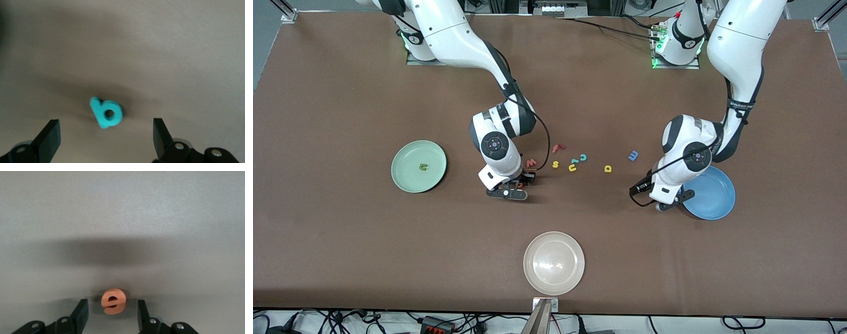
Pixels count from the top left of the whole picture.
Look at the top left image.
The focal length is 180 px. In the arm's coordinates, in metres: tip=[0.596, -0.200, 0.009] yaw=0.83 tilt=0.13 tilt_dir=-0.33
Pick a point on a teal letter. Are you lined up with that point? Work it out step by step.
Teal letter: pixel (106, 112)
Spot straight below the gripper: (107, 117)
Gap right in the picture ~ -0.001 m
Gap up in the picture ~ 0.002 m
Picture right, in the arm's axes = (cos(yaw), sin(yaw)) = (cos(0.83), sin(0.83)) = (0.675, 0.738)
Picture up, in the arm's axes = (-sin(yaw), cos(yaw)) = (-0.738, 0.675)
Move = gap right * picture right + gap up * picture up = -0.001 * (0.675, 0.738) + 0.002 * (-0.738, 0.675) = (-0.002, 0.001) m
Goal = tip + move = (0.596, -0.200) + (-0.002, 0.001) = (0.594, -0.199) m
Length of the move = sqrt((-0.002)**2 + 0.001**2) = 0.002 m
Lined up (within 0.02 m)? 0.002 < 0.02, so yes
